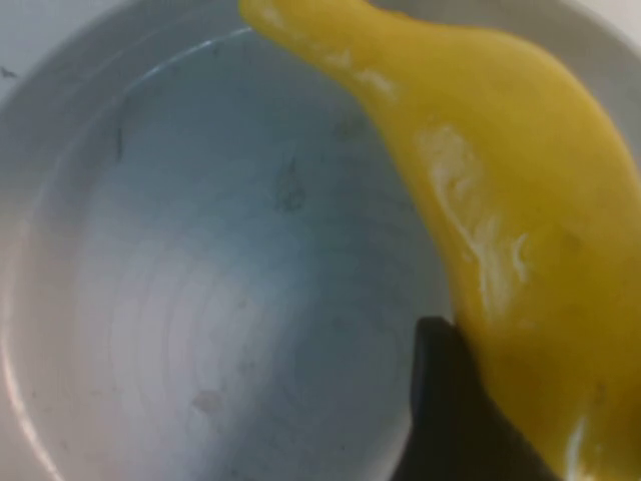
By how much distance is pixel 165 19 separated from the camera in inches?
5.01

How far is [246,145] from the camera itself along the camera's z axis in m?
0.134

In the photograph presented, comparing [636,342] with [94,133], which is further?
[94,133]

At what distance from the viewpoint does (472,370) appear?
0.094 meters

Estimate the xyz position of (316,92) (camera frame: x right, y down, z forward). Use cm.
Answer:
(0.1, -3.3, 13.0)

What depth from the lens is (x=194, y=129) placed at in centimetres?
13.4

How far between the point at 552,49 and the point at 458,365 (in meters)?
0.081

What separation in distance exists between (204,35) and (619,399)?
107mm

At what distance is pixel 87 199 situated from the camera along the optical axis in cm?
13.7

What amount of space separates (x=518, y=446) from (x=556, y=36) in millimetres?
99

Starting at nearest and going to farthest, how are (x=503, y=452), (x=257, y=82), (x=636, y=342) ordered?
(x=503, y=452) → (x=636, y=342) → (x=257, y=82)

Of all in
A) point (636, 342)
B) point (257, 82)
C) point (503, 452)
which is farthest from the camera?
point (257, 82)

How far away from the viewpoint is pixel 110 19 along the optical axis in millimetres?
126

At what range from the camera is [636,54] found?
13.8 centimetres

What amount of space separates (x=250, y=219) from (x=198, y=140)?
2.1 cm

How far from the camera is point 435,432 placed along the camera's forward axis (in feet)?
0.249

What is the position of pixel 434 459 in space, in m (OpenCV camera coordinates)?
(0.014, 0.024, 0.069)

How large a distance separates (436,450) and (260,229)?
77 millimetres

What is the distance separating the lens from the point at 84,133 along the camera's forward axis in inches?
5.24

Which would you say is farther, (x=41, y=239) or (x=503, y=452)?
(x=41, y=239)

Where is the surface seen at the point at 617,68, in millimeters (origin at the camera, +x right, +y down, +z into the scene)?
(70, -41, 139)

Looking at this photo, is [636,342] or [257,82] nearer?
[636,342]

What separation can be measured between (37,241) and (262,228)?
5.2 cm
